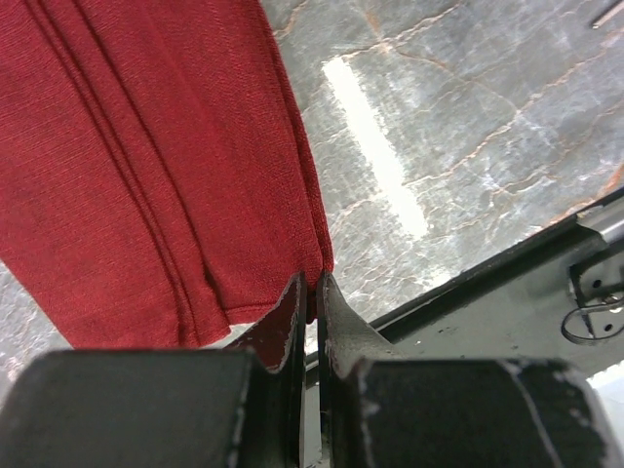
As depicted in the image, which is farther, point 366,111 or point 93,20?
point 366,111

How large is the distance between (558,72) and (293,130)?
0.466 ft

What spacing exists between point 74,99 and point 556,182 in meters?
0.251

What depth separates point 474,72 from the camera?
19.0 centimetres

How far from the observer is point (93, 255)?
0.190 m

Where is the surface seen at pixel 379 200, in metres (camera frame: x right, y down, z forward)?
(0.034, -0.019, 0.210)

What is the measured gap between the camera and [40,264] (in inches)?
7.46

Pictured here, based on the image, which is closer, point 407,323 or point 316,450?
point 407,323

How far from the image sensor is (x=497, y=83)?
0.193 m

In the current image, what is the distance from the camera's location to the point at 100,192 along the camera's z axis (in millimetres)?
179

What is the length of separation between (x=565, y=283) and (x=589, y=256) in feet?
0.072

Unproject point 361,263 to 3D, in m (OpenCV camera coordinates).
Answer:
(0.026, 0.016, 0.224)

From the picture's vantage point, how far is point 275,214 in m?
0.180

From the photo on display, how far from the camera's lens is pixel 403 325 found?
0.245 meters

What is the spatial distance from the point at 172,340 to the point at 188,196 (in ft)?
0.270

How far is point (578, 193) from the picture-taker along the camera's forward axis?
0.224m

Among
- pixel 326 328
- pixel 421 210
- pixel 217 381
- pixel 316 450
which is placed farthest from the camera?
pixel 316 450

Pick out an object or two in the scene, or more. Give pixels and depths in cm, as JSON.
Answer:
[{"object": "napkin", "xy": [147, 166], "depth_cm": 17.9}]
